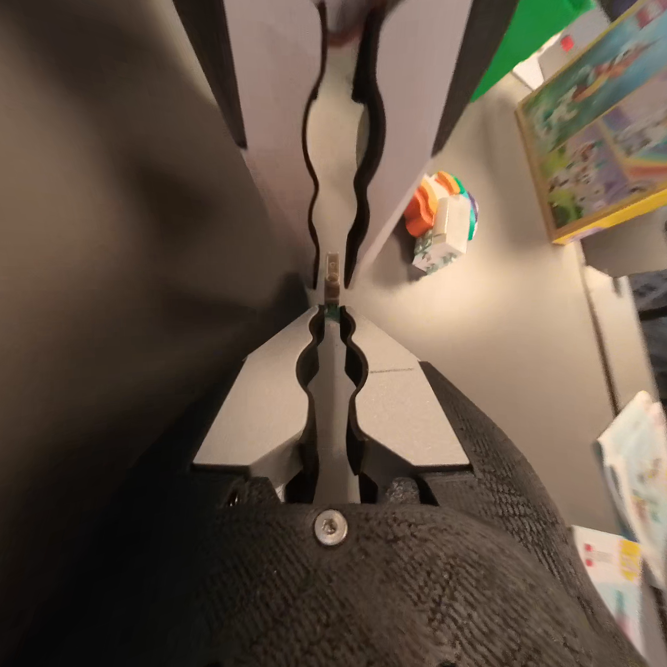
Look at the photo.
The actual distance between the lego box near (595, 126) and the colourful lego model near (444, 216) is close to 27.5 cm.
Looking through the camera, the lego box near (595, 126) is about 30.1 cm away.
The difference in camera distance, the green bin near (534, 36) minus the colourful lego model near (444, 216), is 5.5 cm.
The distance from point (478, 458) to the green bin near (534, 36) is 36.8 cm.
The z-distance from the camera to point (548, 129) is 33.8 cm.
